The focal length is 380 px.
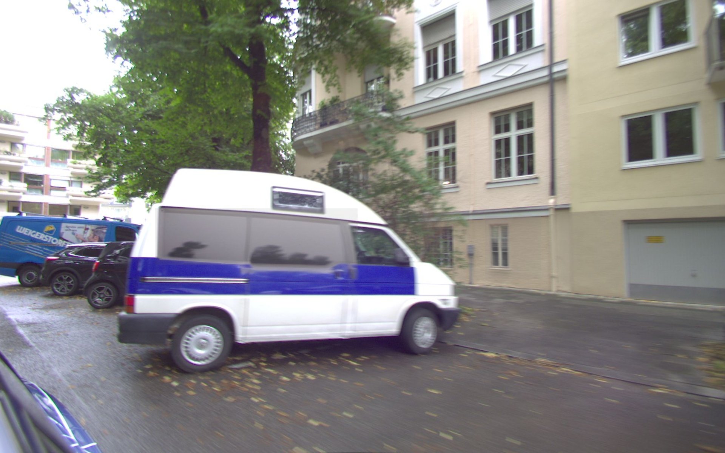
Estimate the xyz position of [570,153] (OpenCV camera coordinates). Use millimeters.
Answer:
(6295, -2047, 11094)

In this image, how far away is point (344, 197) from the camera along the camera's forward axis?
521cm

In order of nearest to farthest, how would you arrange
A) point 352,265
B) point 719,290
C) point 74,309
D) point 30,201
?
point 352,265
point 74,309
point 719,290
point 30,201

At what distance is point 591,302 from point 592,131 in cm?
473

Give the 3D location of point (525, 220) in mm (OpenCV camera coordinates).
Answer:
(5287, -139, 11841)

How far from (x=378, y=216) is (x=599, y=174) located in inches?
330

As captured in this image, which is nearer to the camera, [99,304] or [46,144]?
[99,304]

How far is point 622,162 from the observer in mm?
10200

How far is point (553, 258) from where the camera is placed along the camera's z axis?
11.2m

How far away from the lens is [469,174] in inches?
521

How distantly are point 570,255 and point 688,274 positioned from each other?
261 centimetres

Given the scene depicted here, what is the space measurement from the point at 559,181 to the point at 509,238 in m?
2.26

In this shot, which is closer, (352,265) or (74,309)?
(352,265)

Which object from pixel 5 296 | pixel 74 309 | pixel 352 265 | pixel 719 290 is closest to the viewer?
pixel 352 265

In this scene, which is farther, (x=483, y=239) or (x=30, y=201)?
(x=30, y=201)

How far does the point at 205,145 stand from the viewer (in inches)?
603

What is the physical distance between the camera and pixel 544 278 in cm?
1137

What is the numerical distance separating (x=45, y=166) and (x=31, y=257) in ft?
110

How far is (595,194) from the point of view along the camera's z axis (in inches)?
417

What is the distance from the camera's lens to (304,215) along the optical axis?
4859 mm

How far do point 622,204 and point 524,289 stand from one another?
3497 millimetres

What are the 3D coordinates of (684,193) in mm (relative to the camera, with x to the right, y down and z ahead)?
(8103, -771, 9335)

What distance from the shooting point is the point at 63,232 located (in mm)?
12604
